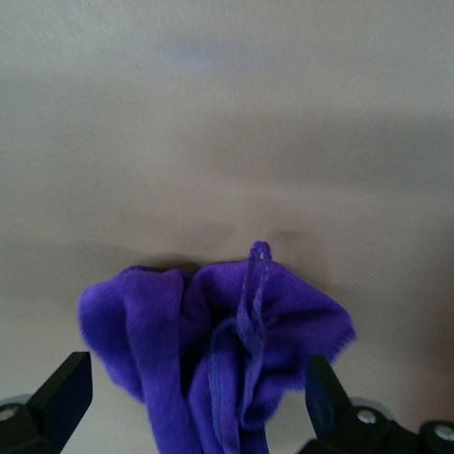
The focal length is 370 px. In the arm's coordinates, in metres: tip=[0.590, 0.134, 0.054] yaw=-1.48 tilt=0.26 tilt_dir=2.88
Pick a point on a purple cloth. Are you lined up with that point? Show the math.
Purple cloth: pixel (208, 345)
Where the gripper would land: (209, 328)
Gap right in the image ~ 0.000 m
Gap up in the image ~ -0.008 m
Image right, in the arm's axes = (cos(yaw), sin(yaw)) = (cos(-1.48), sin(-1.48)) = (0.091, -0.996)
Image up, in the arm's axes = (-sin(yaw), cos(yaw)) = (0.996, 0.091)
Move = gap right * image right + gap up * image up = 0.000 * (0.091, -0.996) + (-0.008) * (0.996, 0.091) = (-0.008, -0.001) m
Target = tip + move = (0.590, 0.134) + (-0.008, -0.001) = (0.582, 0.133) m
Distance to move = sqrt((-0.008)**2 + (-0.001)**2) = 0.008 m
Lined up (within 0.02 m)? 0.008 < 0.02, so yes
